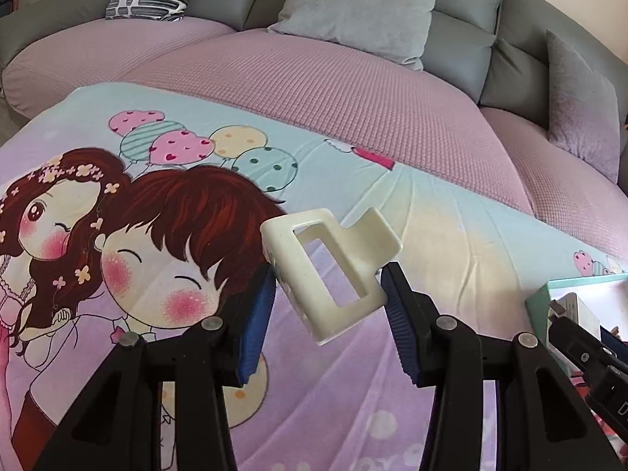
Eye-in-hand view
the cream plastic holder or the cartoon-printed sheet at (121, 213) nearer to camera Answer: Of the cream plastic holder and the cartoon-printed sheet, the lower depth value goes to the cream plastic holder.
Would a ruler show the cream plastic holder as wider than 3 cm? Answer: Yes.
